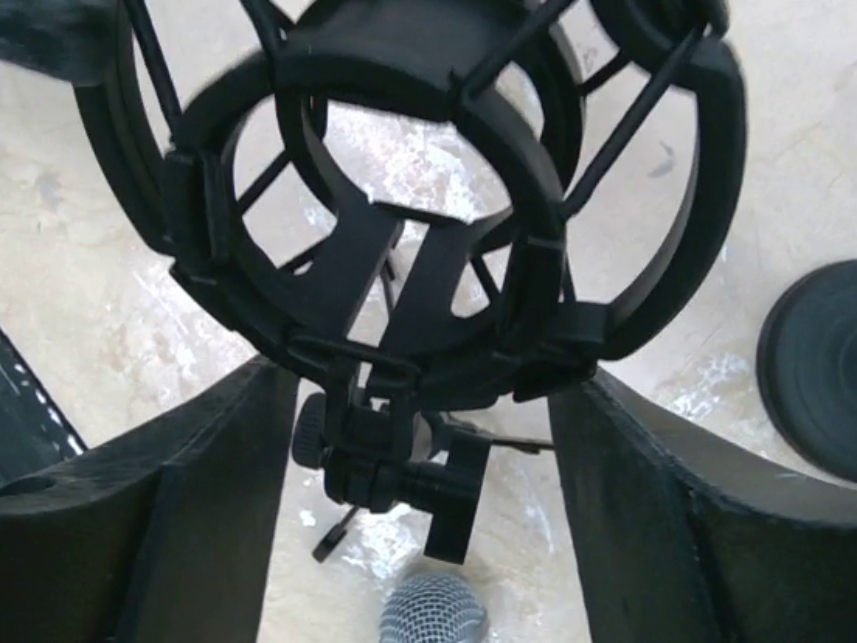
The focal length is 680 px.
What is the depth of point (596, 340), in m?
0.111
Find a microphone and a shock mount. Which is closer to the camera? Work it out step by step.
Microphone: at (433, 612), depth ≈ 29.7 cm
Shock mount: at (396, 379), depth ≈ 11.9 cm
Depths: 11.9 < 29.7
Closer: shock mount
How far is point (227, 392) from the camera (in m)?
0.111
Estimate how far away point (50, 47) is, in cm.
6.2
